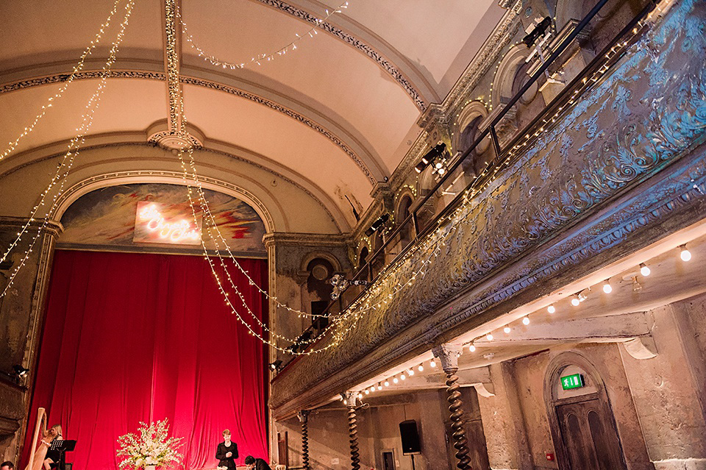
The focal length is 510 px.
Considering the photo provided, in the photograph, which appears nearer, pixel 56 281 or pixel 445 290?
pixel 445 290

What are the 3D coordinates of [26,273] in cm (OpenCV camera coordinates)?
(-729, 85, 1140)

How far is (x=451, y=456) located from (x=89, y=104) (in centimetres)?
1088

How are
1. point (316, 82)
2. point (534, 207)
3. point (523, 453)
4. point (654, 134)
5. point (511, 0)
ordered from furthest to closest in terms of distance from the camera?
1. point (316, 82)
2. point (523, 453)
3. point (511, 0)
4. point (534, 207)
5. point (654, 134)

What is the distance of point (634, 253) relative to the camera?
3061mm

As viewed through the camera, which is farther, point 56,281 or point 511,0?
point 56,281

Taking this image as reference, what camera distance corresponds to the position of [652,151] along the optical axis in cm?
280

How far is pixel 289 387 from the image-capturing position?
1038 centimetres

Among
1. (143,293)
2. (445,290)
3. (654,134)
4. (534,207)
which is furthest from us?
(143,293)

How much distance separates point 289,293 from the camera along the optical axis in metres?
13.2

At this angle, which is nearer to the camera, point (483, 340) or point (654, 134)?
point (654, 134)

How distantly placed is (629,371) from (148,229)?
11.2 m

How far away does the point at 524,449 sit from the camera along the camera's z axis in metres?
8.92

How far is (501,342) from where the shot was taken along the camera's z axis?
18.8 feet

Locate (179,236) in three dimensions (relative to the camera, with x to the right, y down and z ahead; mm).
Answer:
(-4569, 39, 13430)

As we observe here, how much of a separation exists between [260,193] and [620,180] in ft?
38.6

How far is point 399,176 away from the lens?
37.4 feet

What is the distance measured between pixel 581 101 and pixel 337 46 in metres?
7.06

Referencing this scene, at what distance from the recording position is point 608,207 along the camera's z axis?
3.16 metres

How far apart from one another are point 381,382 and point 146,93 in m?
8.33

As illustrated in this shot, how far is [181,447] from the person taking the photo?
11352 mm

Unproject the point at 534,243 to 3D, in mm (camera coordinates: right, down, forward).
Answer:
(1351, 66, 3809)

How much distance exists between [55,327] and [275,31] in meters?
8.28
